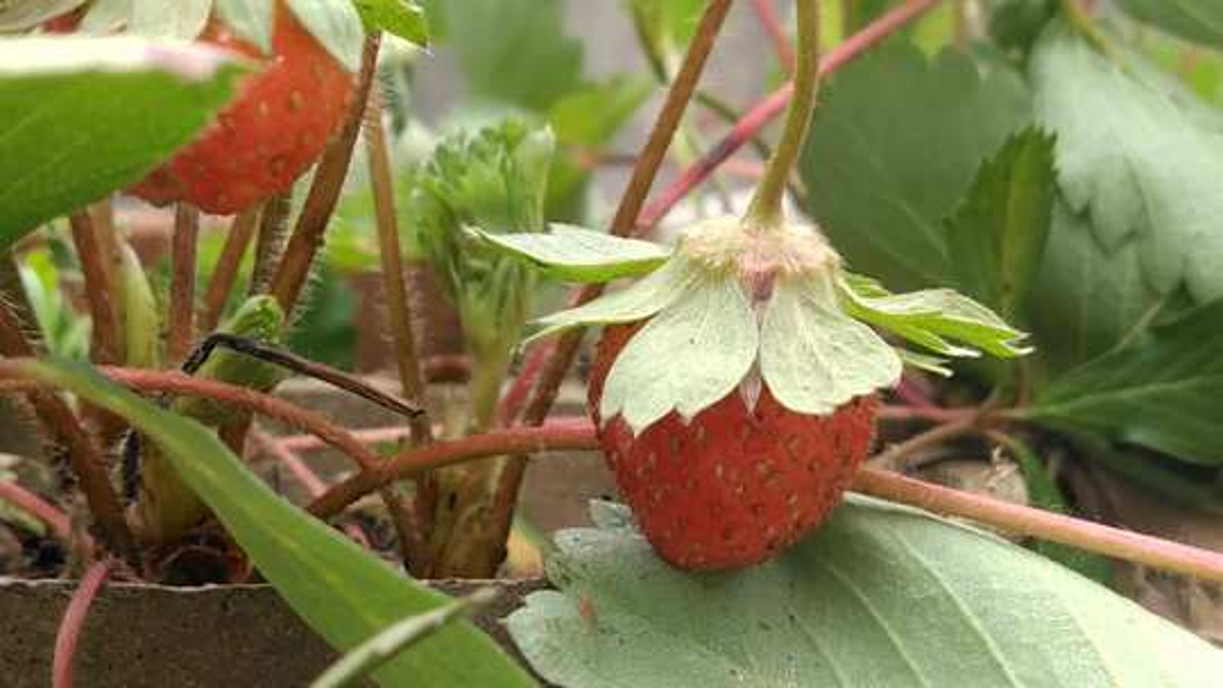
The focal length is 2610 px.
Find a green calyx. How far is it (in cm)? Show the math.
Pixel: (757, 322)
Endpoints: (490, 245), (1020, 340)
Span in pixels = √((1020 − 490)² + (340 − 245)²) = 538 px
Real span ≈ 4.3 cm
Distance = focal length × real span / span in pixels = 2610 × 4.3 / 538 = 20.9 cm
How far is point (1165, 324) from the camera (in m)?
0.269
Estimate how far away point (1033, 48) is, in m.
0.308
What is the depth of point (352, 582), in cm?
18.6
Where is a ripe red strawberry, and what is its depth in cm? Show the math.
Pixel: (730, 471)
Endpoints: (608, 460), (852, 478)
Span in pixels = √((852 − 608)² + (478 − 460)²) = 245 px
Real span ≈ 2.0 cm
Distance = focal length × real span / span in pixels = 2610 × 2.0 / 245 = 21.3 cm
